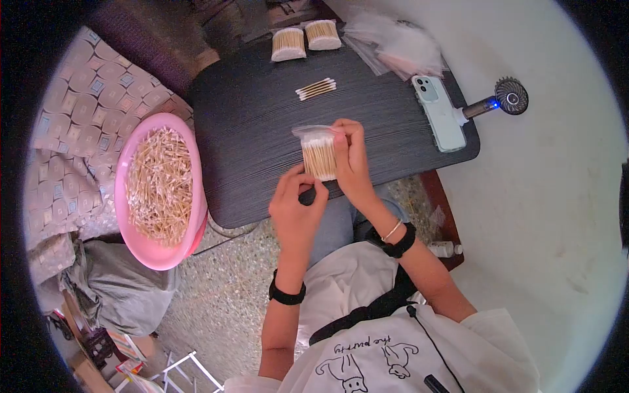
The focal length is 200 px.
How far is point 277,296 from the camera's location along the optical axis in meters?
0.295

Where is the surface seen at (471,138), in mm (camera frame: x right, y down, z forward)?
(299, -148, 326)

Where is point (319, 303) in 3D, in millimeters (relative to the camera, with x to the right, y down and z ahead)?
(-20, 186, 363)

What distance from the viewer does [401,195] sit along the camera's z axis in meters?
0.825

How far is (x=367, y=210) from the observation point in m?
0.303

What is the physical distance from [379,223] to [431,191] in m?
0.590

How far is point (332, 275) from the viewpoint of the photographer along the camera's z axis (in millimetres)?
381

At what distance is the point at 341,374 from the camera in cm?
18.5

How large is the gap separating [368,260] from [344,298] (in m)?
0.110

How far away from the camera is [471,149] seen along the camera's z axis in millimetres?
327

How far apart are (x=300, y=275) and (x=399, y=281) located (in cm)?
20.7

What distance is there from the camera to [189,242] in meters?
0.300

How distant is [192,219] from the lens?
0.290m

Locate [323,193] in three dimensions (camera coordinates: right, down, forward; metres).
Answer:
(-0.008, -0.020, 0.290)

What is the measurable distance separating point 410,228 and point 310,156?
19.8 centimetres

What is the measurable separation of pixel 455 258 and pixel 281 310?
2.331 ft

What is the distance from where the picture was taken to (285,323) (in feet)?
0.969
